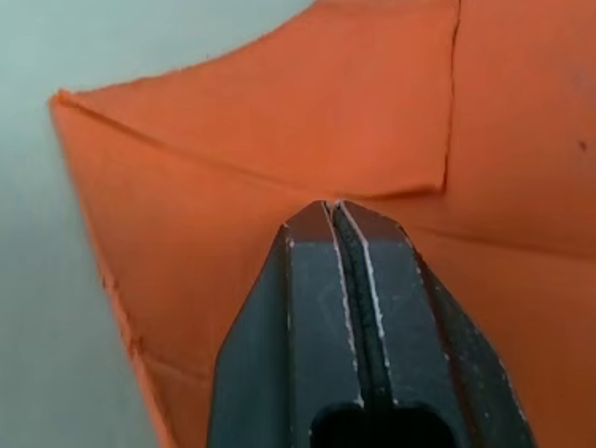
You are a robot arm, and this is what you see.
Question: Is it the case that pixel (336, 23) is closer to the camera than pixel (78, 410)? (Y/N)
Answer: N.

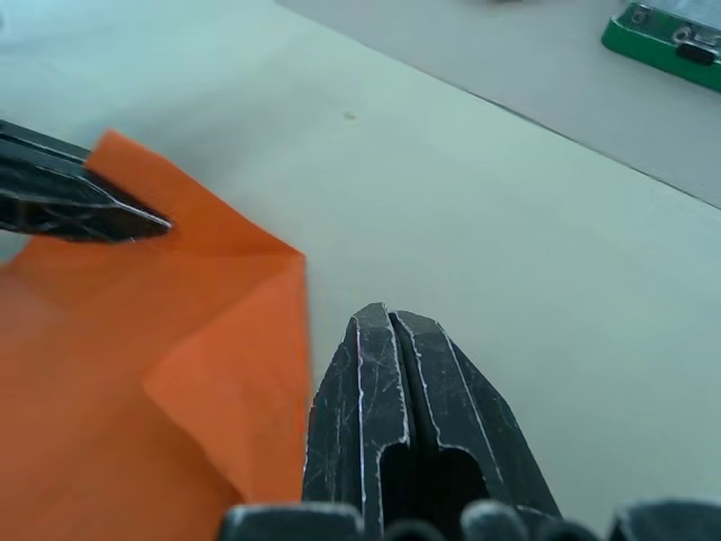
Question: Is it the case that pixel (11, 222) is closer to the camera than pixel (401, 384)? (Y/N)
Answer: N.

